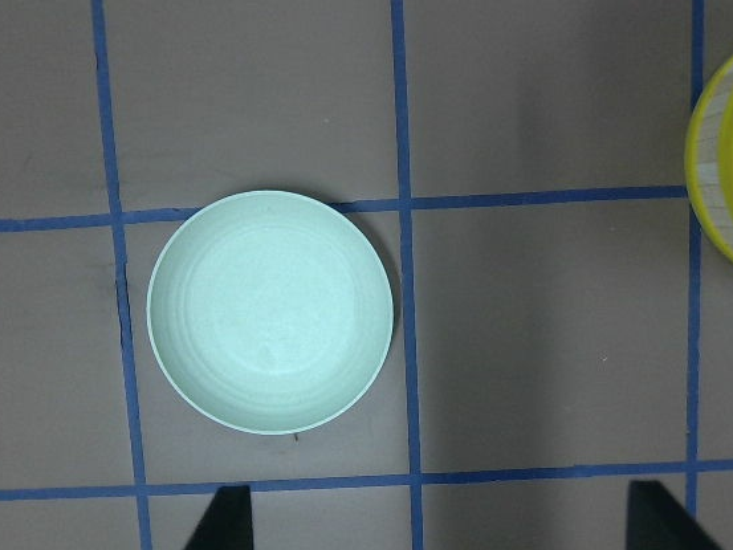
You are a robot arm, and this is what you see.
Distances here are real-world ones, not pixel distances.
<question>I'm wondering how far point [485, 544] is from point [47, 493].</question>
<answer>15.4 inches</answer>
<question>How far off is point [305, 338] from point [605, 343]?</question>
<answer>10.1 inches</answer>
<question>What is the direct line distance between point [406, 366] and point [191, 385]?</question>
<answer>7.1 inches</answer>
<question>Could you estimate how far point [671, 276] is from the camera?</question>
<answer>20.0 inches</answer>
